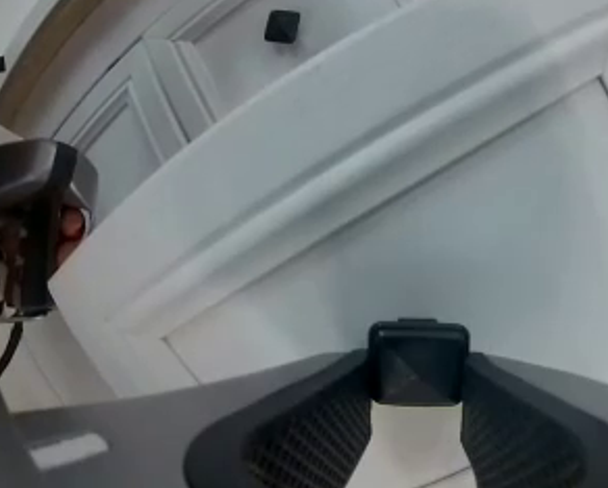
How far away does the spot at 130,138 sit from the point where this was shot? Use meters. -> 0.343 m
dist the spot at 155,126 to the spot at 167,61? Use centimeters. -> 6.7 cm
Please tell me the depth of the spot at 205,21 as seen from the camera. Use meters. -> 0.286 m
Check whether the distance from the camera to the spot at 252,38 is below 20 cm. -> no
